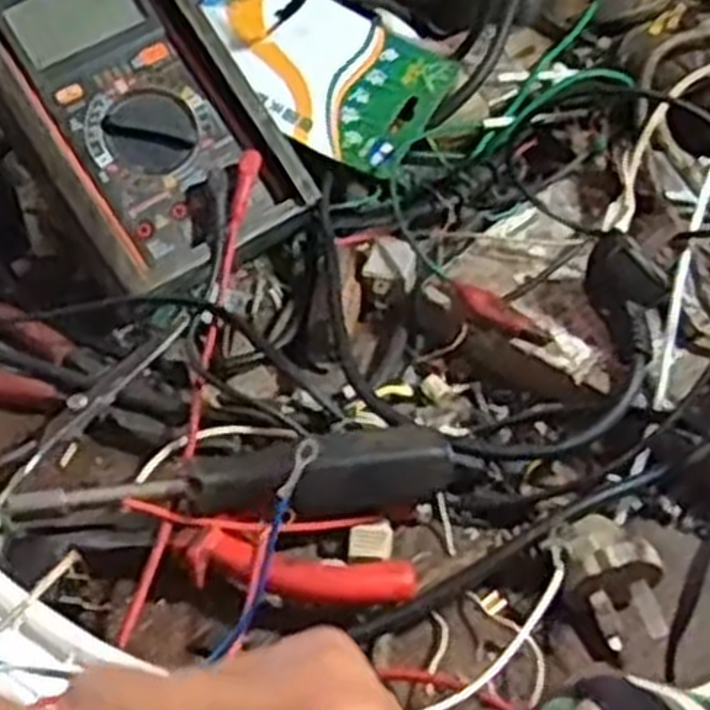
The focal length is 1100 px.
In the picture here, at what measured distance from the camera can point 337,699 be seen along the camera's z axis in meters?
0.223

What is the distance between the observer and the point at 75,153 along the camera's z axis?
19.83 inches

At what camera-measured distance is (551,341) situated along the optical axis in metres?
0.472

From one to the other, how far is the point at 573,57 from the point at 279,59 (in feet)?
0.606

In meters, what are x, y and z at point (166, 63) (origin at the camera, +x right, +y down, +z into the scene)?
(-0.092, -0.142, 0.524)

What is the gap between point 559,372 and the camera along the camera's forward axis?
0.466 m

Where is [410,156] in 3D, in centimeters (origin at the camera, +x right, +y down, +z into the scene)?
(3.0, -10.7, 58.4)

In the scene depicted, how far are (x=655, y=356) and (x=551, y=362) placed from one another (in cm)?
4.2

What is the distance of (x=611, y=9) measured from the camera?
25.75 inches

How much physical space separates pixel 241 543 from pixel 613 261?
19.7 cm

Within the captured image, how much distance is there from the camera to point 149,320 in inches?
20.63

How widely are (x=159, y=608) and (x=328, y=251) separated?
0.199 metres

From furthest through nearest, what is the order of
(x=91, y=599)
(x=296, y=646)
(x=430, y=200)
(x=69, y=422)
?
1. (x=430, y=200)
2. (x=69, y=422)
3. (x=91, y=599)
4. (x=296, y=646)

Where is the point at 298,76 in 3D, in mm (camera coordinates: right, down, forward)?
(-30, -149, 577)

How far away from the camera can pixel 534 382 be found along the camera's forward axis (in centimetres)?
47.6

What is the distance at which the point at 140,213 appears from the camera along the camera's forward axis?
50.6 centimetres

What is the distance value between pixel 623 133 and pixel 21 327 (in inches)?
12.39

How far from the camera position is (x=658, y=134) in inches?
21.10

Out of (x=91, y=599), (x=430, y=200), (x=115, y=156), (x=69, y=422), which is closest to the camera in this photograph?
(x=91, y=599)

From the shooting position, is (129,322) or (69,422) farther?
(129,322)

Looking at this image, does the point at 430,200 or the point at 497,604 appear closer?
the point at 497,604

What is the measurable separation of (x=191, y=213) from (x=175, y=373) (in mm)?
79

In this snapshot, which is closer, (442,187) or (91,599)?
(91,599)
